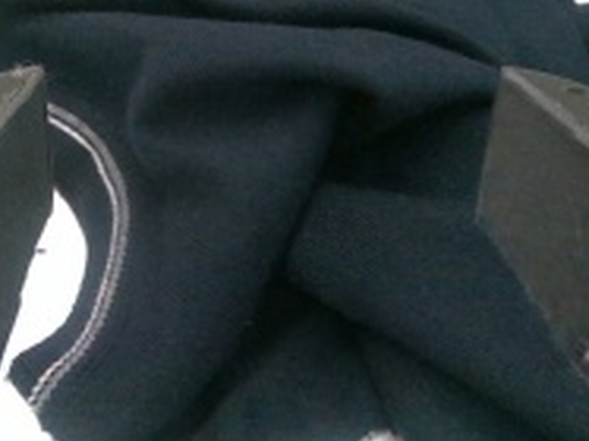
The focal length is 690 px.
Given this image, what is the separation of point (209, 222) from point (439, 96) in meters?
0.09

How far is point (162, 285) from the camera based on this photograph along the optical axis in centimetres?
21.7

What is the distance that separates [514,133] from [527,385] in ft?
0.37

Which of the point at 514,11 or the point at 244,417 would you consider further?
the point at 514,11

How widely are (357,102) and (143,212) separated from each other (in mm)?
82

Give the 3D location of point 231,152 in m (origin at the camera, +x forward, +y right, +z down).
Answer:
(0.232, -0.022, -0.023)

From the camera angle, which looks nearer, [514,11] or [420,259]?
[420,259]

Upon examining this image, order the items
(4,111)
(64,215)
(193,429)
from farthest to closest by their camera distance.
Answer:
(64,215) → (193,429) → (4,111)

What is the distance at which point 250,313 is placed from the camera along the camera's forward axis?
221 millimetres

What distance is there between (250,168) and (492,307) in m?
0.09

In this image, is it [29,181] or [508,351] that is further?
[508,351]

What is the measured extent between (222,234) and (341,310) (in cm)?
4.5

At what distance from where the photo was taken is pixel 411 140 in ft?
0.79

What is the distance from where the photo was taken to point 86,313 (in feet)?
0.70

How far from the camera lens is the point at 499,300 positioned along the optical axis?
21.3 centimetres

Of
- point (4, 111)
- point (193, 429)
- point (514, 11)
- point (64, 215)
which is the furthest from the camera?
point (514, 11)

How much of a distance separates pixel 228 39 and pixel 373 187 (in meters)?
0.07

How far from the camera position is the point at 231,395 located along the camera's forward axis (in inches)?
8.21

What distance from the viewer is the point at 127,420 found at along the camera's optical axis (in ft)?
0.65

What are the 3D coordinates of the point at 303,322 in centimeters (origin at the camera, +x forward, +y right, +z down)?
(22.3, 0.2, 3.3)

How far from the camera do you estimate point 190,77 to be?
23.5 centimetres

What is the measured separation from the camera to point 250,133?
23.5 cm

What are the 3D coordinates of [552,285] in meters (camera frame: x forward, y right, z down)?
(0.104, 0.037, 0.009)
